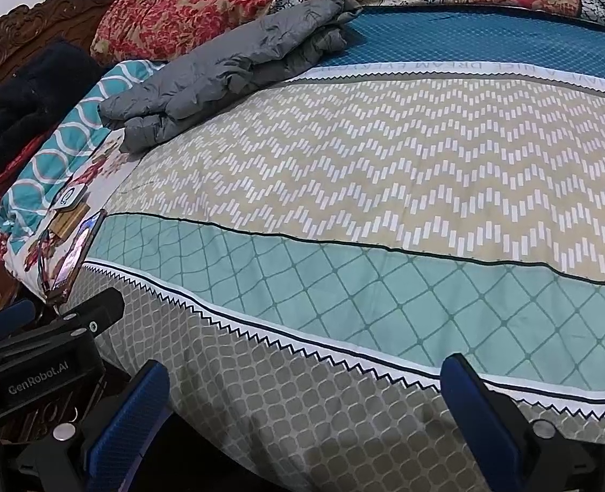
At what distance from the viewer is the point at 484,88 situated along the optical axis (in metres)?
0.326

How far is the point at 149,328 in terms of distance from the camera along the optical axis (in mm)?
275

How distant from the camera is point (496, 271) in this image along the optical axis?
0.197 meters

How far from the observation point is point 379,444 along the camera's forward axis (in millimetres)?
163

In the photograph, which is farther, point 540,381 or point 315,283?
point 315,283

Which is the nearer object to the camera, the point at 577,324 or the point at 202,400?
the point at 577,324

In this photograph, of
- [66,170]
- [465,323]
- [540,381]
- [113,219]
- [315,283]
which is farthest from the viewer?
[66,170]

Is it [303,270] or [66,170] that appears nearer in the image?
[303,270]

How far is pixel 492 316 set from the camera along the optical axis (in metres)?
0.181

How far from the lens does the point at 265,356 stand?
0.223 metres

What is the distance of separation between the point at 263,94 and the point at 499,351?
0.474 metres

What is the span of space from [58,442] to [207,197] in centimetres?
31.7

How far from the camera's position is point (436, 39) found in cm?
44.2

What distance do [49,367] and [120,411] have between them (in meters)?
0.053

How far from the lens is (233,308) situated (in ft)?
0.855

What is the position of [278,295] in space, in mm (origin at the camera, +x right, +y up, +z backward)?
(-18, -38, -253)

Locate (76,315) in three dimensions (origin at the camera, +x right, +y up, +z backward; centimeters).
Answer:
(-10.8, -3.1, -12.9)

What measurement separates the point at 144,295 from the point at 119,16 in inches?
43.39

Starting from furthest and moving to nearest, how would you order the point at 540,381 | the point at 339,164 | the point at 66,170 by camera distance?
the point at 66,170
the point at 339,164
the point at 540,381

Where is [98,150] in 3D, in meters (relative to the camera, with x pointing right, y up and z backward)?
(-0.516, 0.251, -0.703)

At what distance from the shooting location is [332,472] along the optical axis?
162 mm

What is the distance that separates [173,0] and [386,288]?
1.104 meters

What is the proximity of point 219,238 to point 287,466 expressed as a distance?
21.7 centimetres
